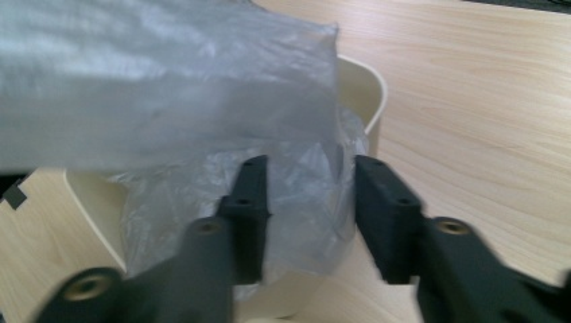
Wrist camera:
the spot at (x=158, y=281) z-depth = 61 mm
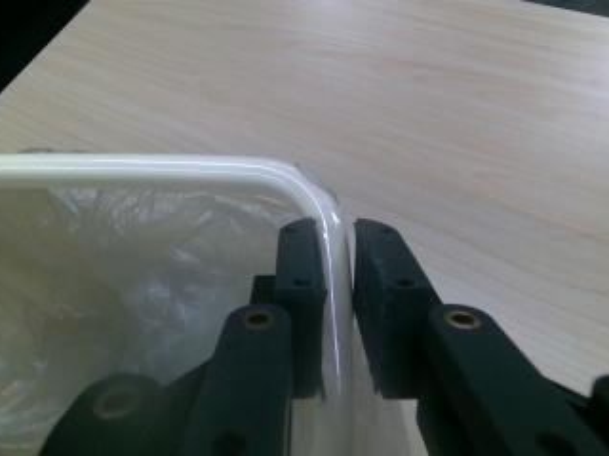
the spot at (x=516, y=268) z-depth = 254 mm
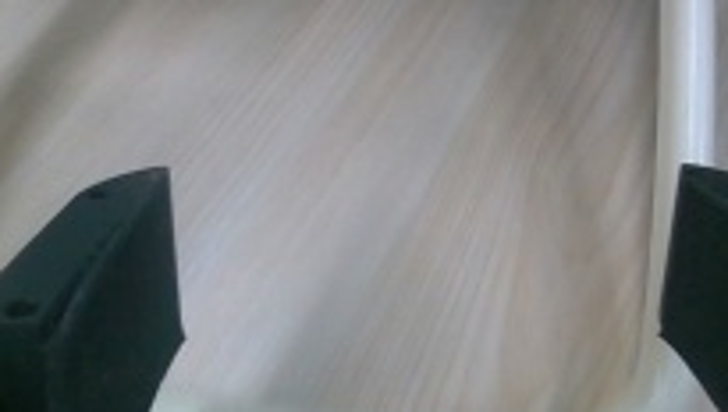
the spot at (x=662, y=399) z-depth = 165 mm
